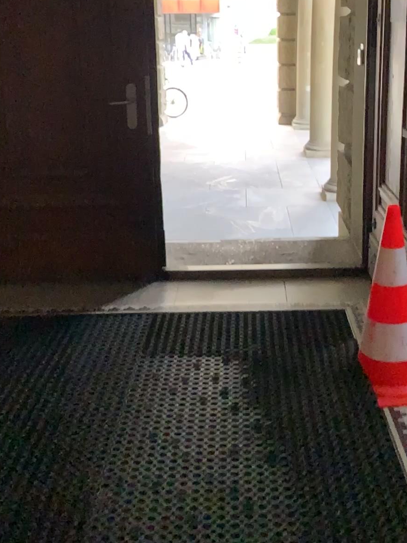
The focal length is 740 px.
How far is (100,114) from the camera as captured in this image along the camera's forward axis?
401 centimetres

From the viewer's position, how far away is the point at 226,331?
3635 millimetres

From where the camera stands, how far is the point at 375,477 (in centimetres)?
246

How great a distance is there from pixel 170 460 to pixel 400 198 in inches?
52.7

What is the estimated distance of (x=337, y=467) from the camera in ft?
8.32

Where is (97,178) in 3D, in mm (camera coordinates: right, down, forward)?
(-589, -520, 4137)

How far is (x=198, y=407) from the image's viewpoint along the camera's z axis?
2944 mm

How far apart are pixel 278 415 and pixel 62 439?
0.79m

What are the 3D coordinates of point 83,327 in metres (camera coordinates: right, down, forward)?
(-0.58, 0.27, 3.72)

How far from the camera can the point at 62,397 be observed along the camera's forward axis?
306 centimetres

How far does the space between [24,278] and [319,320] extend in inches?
67.8

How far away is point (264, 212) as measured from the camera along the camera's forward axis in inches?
190

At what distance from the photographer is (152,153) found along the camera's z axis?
4208 mm

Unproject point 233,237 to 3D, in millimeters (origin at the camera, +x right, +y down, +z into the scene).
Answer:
(185, -214, 4634)

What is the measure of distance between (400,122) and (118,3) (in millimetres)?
1701

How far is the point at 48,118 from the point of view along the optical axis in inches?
160
